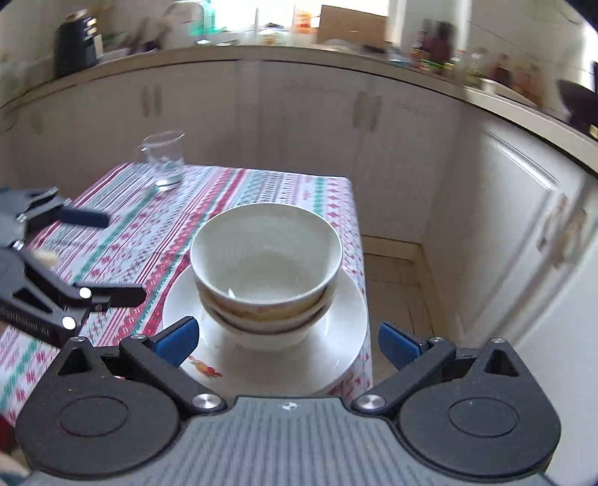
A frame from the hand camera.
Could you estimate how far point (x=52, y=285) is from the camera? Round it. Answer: 0.11 metres
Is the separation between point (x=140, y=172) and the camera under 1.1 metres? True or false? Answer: True
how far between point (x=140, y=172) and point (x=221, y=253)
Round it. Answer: 0.47 metres
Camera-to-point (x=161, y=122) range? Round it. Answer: 0.96 metres
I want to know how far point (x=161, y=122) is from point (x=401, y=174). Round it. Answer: 0.99 metres
